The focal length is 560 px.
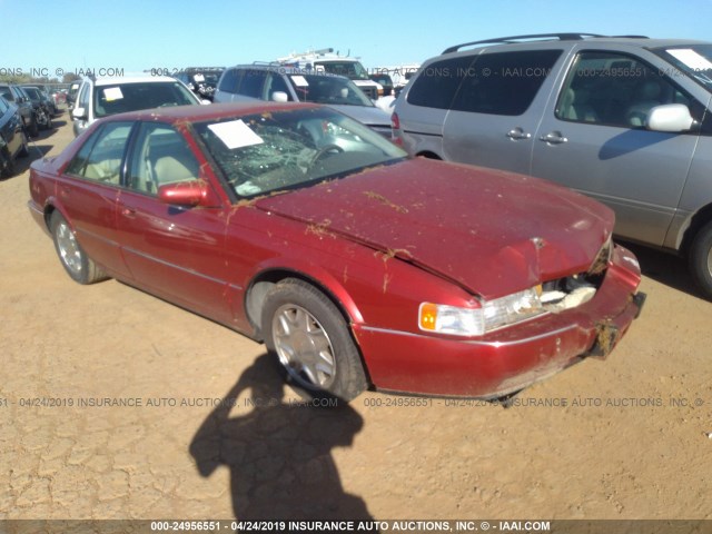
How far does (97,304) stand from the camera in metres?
4.58

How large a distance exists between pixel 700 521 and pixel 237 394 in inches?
90.5

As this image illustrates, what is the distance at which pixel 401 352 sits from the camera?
8.29 ft

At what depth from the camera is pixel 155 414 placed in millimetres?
3102

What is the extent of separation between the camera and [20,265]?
5.66m

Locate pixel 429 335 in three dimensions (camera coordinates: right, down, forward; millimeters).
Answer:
(322, 298, 2426)

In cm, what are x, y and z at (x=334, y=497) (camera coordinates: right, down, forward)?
(-10, 102, 245)

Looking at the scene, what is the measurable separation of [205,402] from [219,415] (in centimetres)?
17

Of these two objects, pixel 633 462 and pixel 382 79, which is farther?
pixel 382 79

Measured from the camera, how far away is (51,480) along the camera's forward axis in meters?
2.65

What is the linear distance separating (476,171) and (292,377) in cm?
181

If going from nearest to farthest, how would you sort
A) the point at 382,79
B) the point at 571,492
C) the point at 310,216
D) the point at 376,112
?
the point at 571,492
the point at 310,216
the point at 376,112
the point at 382,79

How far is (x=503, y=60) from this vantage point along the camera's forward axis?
5.24 meters

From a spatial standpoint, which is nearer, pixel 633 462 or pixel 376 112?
pixel 633 462

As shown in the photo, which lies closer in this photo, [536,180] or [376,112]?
[536,180]

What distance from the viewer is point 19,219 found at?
24.8ft

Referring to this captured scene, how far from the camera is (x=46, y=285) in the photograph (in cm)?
507

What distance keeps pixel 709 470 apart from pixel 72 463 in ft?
9.75

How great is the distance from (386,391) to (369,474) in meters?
0.39

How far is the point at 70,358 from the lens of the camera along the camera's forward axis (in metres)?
3.75

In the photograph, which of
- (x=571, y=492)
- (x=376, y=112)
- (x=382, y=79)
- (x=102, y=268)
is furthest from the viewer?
(x=382, y=79)

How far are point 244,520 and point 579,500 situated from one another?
141 cm

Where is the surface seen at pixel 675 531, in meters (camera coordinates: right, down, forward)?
(1.25, 1.03, 2.17)
